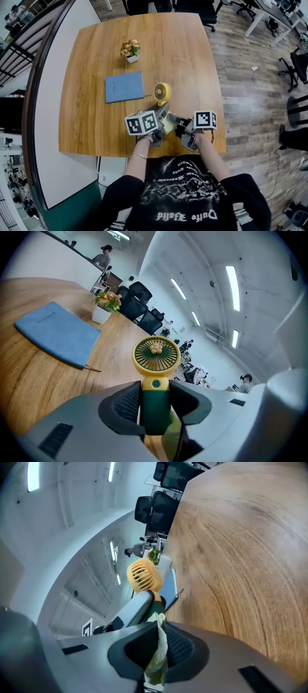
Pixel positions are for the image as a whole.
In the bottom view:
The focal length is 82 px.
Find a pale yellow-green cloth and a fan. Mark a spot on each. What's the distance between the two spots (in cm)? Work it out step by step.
Pale yellow-green cloth: at (160, 653), depth: about 8.6 cm
Fan: at (143, 576), depth: about 14.4 cm
Gap in the image plane: about 10.7 cm
Depth gap = 14.4 - 8.6 = 5.8 cm
Straight-line distance = sqrt(gap in the image plane^2 + depth gap^2) = sqrt(10.7^2 + 5.8^2) = 12.2 cm
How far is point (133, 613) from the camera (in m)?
0.107
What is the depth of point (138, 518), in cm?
85.7
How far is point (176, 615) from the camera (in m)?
0.267
